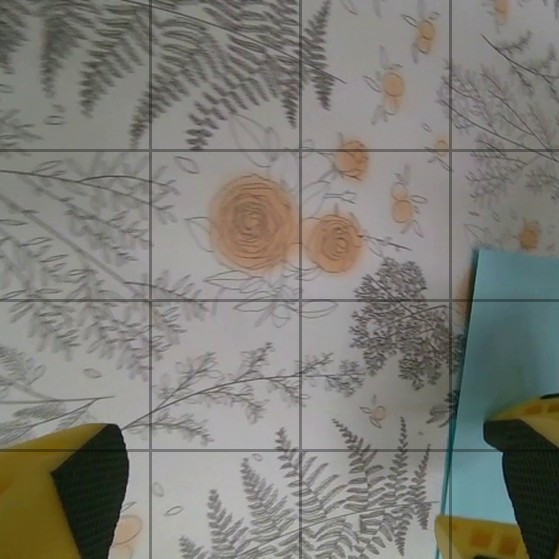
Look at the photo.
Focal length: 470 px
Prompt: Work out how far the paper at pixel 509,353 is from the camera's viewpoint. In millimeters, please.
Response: 288 millimetres

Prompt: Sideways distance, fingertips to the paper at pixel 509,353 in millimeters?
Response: 123 millimetres to the right

